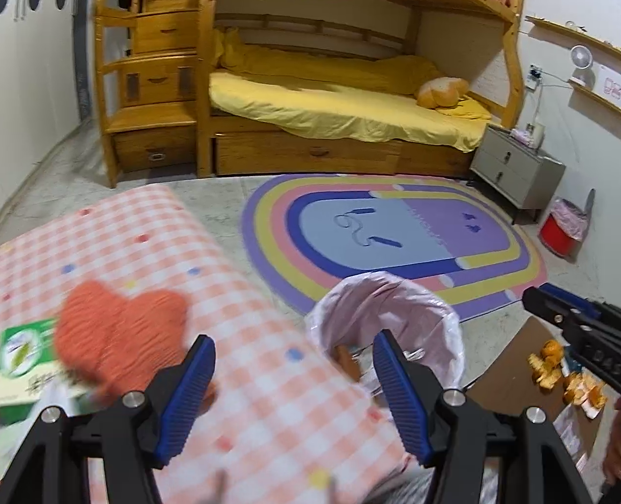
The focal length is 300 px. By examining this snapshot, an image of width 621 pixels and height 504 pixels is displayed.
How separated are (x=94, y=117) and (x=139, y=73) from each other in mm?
1350

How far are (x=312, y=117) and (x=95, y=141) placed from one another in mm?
1512

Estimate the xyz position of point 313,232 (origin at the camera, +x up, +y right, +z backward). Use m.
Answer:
(0.070, 0.012, -1.076)

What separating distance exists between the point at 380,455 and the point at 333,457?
0.036 metres

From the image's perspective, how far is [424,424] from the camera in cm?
6.6

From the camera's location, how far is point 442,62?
2.103m

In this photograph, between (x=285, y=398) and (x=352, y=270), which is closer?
(x=285, y=398)

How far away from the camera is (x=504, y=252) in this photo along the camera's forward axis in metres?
1.204

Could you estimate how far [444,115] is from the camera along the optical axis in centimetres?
170.5

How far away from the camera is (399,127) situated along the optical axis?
1374mm

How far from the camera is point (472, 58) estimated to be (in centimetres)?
178.6

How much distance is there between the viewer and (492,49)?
5.192 ft

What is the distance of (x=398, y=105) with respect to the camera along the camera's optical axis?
1644 mm

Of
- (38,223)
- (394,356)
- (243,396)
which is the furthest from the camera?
(38,223)

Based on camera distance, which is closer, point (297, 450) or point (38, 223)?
point (297, 450)

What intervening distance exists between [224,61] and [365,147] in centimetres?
110.4

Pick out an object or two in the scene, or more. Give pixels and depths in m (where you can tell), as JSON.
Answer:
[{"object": "orange heart cushion", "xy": [123, 332], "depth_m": 0.164}, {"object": "rainbow rug", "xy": [393, 239], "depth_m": 1.118}, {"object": "red bin", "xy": [557, 233]}, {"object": "wooden bunk bed", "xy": [344, 107], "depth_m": 1.281}, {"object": "grey nightstand", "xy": [516, 171], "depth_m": 1.348}, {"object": "pale pink liner", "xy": [385, 323]}]

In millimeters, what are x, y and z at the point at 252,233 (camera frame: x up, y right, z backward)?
(63, -198, -1022)
